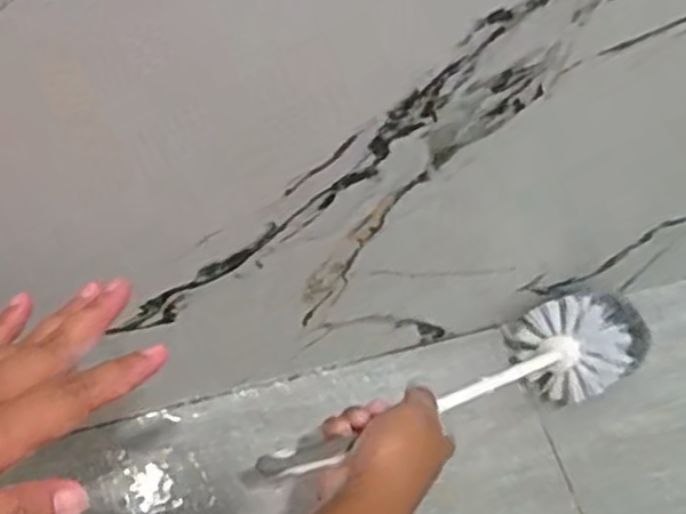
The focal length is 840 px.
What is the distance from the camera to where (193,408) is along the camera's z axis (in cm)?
65.4

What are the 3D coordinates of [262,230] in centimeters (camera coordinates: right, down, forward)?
(-4.5, -1.4, 45.6)

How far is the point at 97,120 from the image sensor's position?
0.333 m

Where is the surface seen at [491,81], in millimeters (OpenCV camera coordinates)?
(64, -79, 411)

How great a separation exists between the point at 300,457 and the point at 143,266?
14.0 cm

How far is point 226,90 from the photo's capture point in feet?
1.134

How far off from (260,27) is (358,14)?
0.126 feet

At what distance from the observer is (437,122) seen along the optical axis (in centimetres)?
42.3

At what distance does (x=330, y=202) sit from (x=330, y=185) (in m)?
0.018

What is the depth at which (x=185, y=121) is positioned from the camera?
13.91 inches

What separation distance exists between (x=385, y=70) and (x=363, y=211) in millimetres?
118

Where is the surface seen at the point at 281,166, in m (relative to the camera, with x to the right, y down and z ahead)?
(-0.031, -0.043, 0.409)

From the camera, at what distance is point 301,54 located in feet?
1.124

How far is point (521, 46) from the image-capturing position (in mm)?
394

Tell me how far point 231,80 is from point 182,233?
0.369 ft

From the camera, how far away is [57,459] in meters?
0.622

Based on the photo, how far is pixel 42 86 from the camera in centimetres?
30.6
